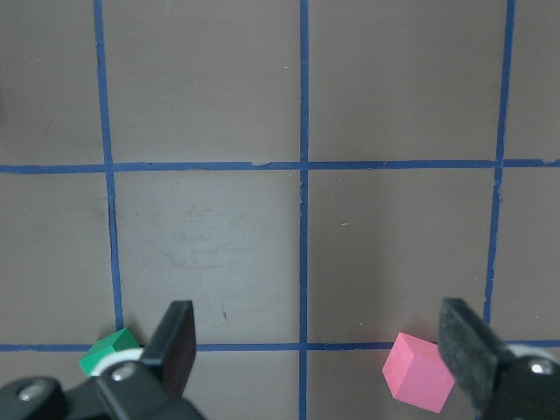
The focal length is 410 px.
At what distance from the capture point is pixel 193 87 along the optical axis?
1.586 feet

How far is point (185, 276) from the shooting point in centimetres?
52.0

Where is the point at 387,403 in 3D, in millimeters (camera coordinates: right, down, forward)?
(134, 262, 548)

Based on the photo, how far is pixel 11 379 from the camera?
541 millimetres

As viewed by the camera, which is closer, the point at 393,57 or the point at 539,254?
the point at 393,57

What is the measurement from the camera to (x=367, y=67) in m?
0.481

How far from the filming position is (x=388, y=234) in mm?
512

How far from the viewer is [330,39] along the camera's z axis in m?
0.475

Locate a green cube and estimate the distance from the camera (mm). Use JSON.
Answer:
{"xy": [109, 351], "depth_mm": 482}

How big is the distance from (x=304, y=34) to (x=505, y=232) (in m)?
0.346

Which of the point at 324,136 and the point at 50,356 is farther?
the point at 50,356

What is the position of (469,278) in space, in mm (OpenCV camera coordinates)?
(232, 90, 522)

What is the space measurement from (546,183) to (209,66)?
0.433 metres

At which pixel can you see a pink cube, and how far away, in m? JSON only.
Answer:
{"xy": [419, 372], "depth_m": 0.471}

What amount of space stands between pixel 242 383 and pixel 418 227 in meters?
0.308

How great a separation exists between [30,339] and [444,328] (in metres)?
0.568

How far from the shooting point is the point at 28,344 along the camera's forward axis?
53.3 centimetres

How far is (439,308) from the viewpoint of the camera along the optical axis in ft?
1.731

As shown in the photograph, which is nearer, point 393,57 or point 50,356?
point 393,57
